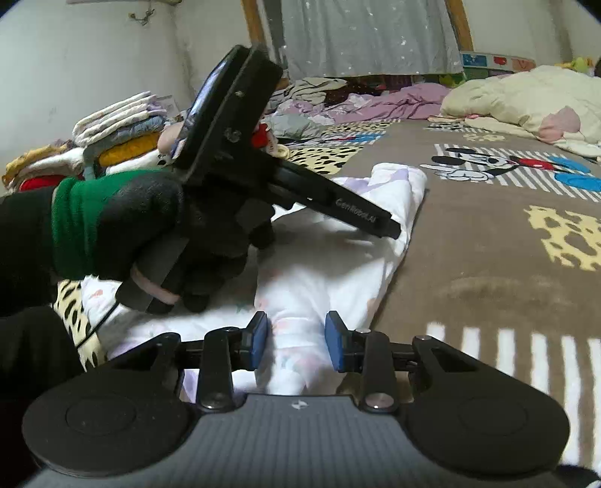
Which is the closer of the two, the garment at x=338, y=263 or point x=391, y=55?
the garment at x=338, y=263
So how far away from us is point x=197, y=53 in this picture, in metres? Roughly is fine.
~1.89 metres
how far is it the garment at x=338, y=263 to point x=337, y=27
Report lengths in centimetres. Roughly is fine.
~187 centimetres
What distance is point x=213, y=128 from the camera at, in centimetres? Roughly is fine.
~12 centimetres
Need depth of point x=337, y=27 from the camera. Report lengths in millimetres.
~1339 millimetres
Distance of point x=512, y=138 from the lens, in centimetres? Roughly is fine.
~57 centimetres
